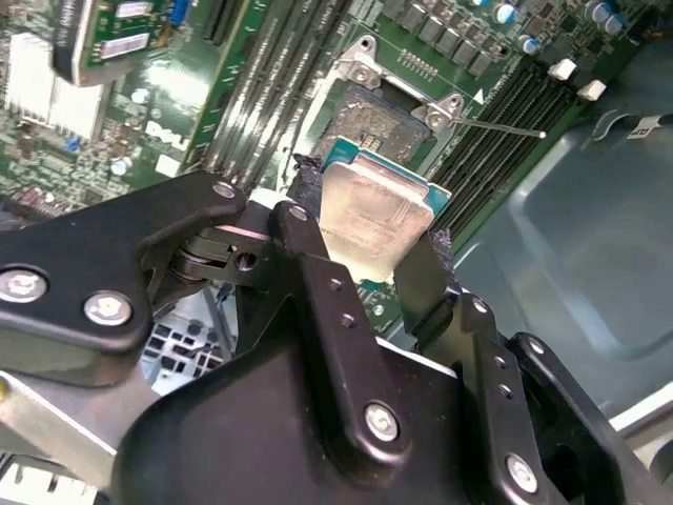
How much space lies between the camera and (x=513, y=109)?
22.2 cm

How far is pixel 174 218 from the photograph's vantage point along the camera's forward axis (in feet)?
0.283

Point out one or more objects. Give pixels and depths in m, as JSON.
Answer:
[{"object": "cpu", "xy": [373, 216], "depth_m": 0.146}]

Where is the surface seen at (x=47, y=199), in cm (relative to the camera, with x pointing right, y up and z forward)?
(-18.2, 3.2, 26.3)

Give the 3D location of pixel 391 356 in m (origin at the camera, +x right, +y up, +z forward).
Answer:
(0.012, -0.022, 0.087)

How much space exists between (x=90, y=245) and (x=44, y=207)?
0.806 ft

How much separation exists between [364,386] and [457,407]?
0.029m

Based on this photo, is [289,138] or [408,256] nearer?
[408,256]

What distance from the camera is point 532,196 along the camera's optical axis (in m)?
0.240

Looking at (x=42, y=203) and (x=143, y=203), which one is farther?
(x=42, y=203)

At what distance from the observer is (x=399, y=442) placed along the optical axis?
0.061 meters

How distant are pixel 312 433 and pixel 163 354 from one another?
283 millimetres

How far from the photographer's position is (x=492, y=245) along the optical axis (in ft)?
0.814

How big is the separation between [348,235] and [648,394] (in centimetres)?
10.8

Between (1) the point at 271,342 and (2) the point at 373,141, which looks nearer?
(1) the point at 271,342

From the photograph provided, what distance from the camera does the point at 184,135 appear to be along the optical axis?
237 mm

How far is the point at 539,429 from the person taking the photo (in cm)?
10.0

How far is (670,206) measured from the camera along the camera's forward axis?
0.525 feet
